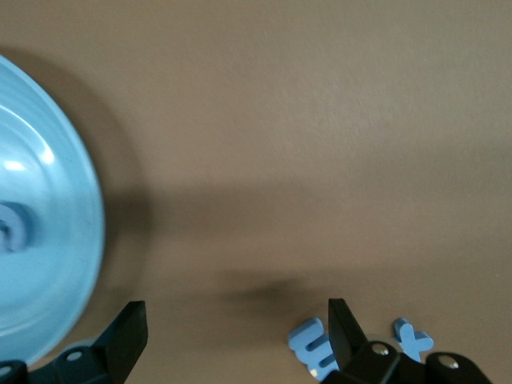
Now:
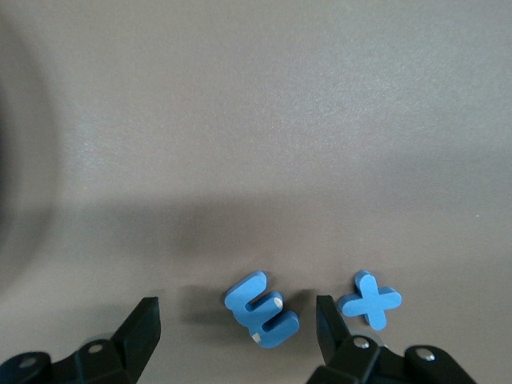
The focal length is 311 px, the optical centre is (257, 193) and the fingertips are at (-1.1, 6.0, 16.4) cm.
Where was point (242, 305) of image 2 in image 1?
[302, 346]
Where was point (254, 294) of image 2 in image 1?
[313, 338]
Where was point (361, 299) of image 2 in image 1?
[400, 343]
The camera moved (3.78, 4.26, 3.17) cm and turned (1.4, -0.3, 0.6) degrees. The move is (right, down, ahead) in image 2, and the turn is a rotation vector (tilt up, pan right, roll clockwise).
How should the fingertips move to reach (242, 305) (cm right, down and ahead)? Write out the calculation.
Same point in image 1: (302, 346)
Lens distortion: small
With the camera's turn undone = (302, 346) rotated by (-1.4, 0.3, -0.6) degrees = (306, 355)
Shift in x = 306 - 242 = 64 px
Pixels from centre = 306 - 257 = 49 px
Depth = (focal length · move right - pixels from centre · move ahead) / shift = (311 · 3.78 - 49 · 3.17) / 64 = (1175.58 - 155.33) / 64 = 1020.25 / 64 = 15.9 cm
Right of the camera = (x - centre x) · depth / focal length = (242 - 257) · 15.9 / 311 = -0.8 cm
Down from the camera = (y - centre y) · depth / focal length = (305 - 193) · 15.9 / 311 = 5.7 cm
Offset = (right, down, depth) - fingertips = (-0.8, 5.7, 15.9) - (-1.1, 6.0, 16.4) = (0.3, -0.3, -0.5) cm
Between the fingers? yes
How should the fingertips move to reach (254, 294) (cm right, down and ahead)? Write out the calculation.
Same point in image 1: (313, 338)
Lens distortion: small
With the camera's turn undone = (313, 338) rotated by (-1.4, 0.3, -0.6) degrees = (317, 347)
Shift in x = 317 - 254 = 63 px
Pixels from centre = 317 - 257 = 60 px
Depth = (focal length · move right - pixels from centre · move ahead) / shift = (311 · 3.78 - 60 · 3.17) / 63 = (1175.58 - 190.2) / 63 = 985.38 / 63 = 15.6 cm
Right of the camera = (x - centre x) · depth / focal length = (254 - 257) · 15.6 / 311 = -0.2 cm
Down from the camera = (y - centre y) · depth / focal length = (294 - 193) · 15.6 / 311 = 5.1 cm
Offset = (right, down, depth) - fingertips = (-0.2, 5.1, 15.6) - (-1.1, 6.0, 16.4) = (0.9, -0.9, -0.8) cm
Between the fingers? yes
